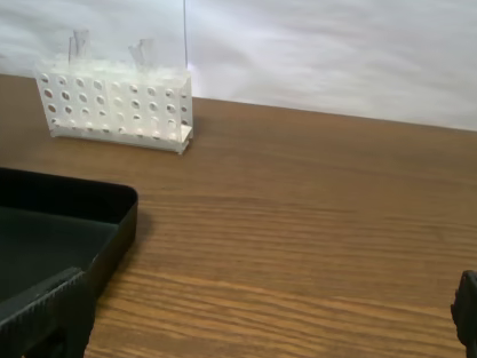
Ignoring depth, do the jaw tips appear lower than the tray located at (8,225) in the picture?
Yes.

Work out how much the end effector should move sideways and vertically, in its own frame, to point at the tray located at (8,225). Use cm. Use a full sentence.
The alignment correction needed for the tray located at (8,225) in gripper coordinates is 25.3 centimeters left and 13.2 centimeters down.

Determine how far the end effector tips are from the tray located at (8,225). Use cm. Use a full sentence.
The tray located at (8,225) lies roughly 35.4 centimeters from the fingertips.

